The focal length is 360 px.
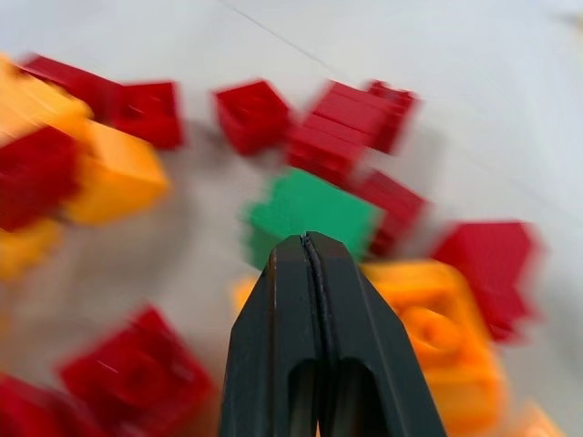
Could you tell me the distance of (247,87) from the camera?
0.181 m

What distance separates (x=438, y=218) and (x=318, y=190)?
7.1cm

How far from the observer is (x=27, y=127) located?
0.415 feet

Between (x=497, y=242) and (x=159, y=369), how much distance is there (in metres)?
0.122

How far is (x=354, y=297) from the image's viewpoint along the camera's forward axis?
0.066 metres

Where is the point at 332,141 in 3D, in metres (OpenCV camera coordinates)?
(0.020, -0.033, 0.155)

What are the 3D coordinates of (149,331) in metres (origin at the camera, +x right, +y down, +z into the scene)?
(-0.040, 0.033, 0.104)

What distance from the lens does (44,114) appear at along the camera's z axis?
5.20 inches

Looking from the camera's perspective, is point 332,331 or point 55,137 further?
point 55,137

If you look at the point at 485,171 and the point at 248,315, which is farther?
the point at 485,171

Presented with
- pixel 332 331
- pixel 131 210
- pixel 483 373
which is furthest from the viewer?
pixel 131 210

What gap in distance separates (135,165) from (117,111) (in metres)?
0.036

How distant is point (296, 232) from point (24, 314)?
0.342 feet

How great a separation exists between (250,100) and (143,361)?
0.416ft

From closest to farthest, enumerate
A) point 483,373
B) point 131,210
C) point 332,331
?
1. point 332,331
2. point 483,373
3. point 131,210

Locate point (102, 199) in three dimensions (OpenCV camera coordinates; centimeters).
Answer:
(-7.1, -0.7, 13.8)

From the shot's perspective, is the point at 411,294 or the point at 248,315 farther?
the point at 411,294

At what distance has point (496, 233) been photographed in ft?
0.442

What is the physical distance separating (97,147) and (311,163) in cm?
8.5

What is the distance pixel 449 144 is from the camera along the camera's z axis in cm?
20.5

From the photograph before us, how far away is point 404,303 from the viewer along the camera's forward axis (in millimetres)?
121

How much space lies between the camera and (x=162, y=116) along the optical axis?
0.530ft

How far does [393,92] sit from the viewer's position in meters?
0.193
